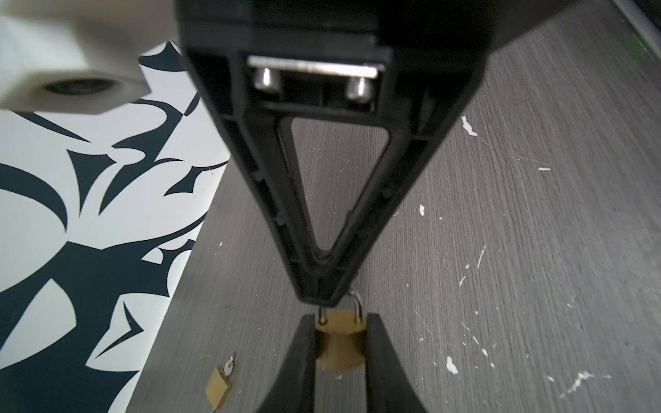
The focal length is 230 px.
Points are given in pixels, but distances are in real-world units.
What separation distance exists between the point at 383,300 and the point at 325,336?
17.2 centimetres

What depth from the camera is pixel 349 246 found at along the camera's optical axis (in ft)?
0.244

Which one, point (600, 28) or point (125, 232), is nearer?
point (600, 28)

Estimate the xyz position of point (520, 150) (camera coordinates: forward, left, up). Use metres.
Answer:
(0.236, -0.184, 0.044)

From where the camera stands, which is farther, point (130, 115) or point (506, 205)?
point (130, 115)

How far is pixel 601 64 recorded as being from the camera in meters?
0.230

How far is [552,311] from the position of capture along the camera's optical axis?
17.3 cm

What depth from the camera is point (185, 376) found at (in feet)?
1.145

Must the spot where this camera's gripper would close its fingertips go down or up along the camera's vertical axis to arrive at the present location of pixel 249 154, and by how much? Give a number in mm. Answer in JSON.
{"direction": "up", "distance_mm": 62}

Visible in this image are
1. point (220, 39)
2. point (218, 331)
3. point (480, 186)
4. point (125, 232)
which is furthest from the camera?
point (125, 232)

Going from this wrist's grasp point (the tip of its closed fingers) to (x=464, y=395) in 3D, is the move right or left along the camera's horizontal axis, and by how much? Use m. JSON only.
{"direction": "right", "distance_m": 0.097}

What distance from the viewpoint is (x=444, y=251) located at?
231 millimetres

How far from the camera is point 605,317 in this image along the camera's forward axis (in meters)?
0.158

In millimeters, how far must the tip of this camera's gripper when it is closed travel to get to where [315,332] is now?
11

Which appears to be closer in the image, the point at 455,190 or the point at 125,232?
the point at 455,190

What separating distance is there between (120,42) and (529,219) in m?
0.282

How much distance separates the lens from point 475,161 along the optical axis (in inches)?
10.06

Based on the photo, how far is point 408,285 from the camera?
23.6 cm

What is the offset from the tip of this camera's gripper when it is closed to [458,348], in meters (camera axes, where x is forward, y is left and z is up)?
(0.099, -0.100, -0.067)

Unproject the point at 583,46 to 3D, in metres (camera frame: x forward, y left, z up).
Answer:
(0.247, -0.262, 0.152)

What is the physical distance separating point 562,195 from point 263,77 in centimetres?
25.9

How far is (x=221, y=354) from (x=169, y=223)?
0.329m

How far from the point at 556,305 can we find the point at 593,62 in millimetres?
234

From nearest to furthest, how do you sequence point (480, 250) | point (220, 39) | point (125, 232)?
point (220, 39) → point (480, 250) → point (125, 232)

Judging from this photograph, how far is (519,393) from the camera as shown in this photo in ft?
0.538

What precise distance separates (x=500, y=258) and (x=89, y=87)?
0.906 feet

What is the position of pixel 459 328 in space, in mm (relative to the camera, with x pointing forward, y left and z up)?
(198, -103, -106)
